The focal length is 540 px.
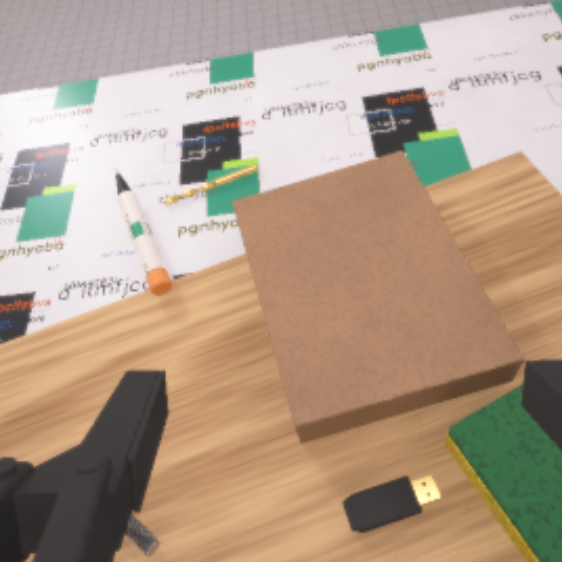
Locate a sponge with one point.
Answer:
(556,516)

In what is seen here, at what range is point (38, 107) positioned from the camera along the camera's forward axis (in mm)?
527

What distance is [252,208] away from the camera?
0.378 m

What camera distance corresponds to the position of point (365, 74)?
1.595 ft

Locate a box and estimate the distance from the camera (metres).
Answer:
[368, 298], 0.331 metres

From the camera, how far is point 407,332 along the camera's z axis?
317 mm

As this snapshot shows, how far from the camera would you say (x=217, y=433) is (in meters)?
0.336

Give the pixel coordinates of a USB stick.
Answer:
[388, 502]

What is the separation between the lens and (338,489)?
1.024 ft

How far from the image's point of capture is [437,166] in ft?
1.379

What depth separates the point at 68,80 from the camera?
5.219 feet

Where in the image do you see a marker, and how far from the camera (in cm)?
[143, 240], 40.0 cm
